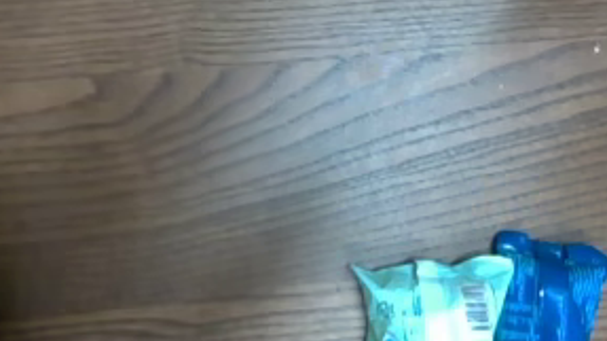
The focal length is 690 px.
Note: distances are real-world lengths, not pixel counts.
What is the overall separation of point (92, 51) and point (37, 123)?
0.156 feet

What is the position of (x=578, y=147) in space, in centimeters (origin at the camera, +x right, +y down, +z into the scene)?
(15.6, -1.3, 38.2)

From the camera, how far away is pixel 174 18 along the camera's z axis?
37.1 centimetres

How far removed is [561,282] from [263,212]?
0.163 meters

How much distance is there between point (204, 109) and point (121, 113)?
0.043 meters

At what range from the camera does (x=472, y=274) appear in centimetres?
36.6

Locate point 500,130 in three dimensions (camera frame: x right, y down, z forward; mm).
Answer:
(111, -23, 380)

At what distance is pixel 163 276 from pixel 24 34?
14.7 centimetres

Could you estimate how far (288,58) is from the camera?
0.374 meters

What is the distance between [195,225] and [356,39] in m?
0.133

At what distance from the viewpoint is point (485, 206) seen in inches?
14.95

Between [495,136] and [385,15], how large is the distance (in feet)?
0.298

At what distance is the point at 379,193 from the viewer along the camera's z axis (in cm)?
37.7

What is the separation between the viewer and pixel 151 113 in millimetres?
371

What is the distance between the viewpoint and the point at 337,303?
0.377 meters

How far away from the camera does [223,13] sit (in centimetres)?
37.2

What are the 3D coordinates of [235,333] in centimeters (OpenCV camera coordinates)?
(-3.6, 8.7, 37.5)

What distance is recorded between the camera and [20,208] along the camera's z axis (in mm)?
369
